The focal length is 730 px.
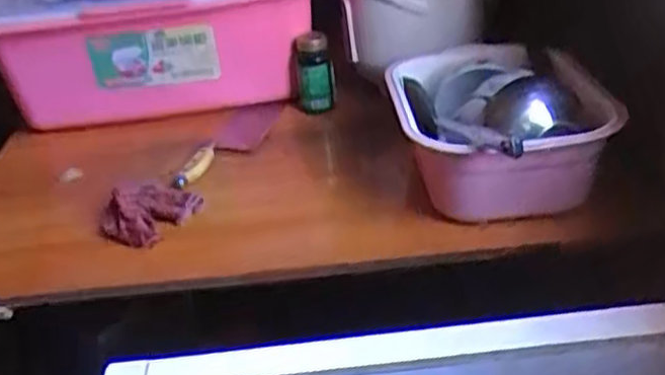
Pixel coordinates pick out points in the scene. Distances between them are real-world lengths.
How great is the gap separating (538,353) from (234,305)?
33.4cm

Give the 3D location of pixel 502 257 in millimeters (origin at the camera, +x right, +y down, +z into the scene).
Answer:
(182, 75, 786)

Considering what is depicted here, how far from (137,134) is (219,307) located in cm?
39.2

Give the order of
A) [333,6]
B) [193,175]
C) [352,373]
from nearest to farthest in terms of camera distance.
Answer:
[352,373] < [193,175] < [333,6]

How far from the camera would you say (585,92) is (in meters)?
0.811

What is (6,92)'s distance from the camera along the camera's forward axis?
111.3 centimetres

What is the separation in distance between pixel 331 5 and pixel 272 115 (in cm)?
19.0

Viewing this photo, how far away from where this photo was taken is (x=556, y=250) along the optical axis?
0.782 m

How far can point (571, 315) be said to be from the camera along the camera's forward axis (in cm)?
64.4

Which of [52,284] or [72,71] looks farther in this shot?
[72,71]

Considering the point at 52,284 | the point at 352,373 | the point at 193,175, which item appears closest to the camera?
the point at 352,373

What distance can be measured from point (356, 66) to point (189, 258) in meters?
0.456

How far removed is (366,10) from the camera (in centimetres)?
105.9

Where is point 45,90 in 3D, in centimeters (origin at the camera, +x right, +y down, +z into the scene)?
(-39.5, -13.3, 99.7)

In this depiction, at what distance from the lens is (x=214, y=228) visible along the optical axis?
869mm

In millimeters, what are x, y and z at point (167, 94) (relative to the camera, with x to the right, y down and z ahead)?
(-238, -134, 1053)

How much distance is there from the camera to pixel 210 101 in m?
1.113

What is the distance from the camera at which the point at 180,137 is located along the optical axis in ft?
3.624

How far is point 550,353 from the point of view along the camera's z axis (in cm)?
62.1

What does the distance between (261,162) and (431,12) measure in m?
0.372

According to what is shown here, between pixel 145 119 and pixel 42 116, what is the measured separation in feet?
0.480

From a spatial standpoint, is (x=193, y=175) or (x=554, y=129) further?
(x=193, y=175)

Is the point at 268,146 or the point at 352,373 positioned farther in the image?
the point at 268,146
